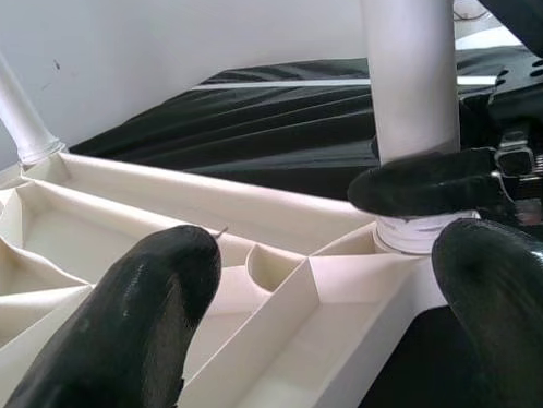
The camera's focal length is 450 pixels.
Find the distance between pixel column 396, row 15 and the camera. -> 18.1 centimetres.
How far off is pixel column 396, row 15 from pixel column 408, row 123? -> 4.5 centimetres.
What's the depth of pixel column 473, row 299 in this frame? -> 8.5 centimetres.
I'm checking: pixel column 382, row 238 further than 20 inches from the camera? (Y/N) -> N.
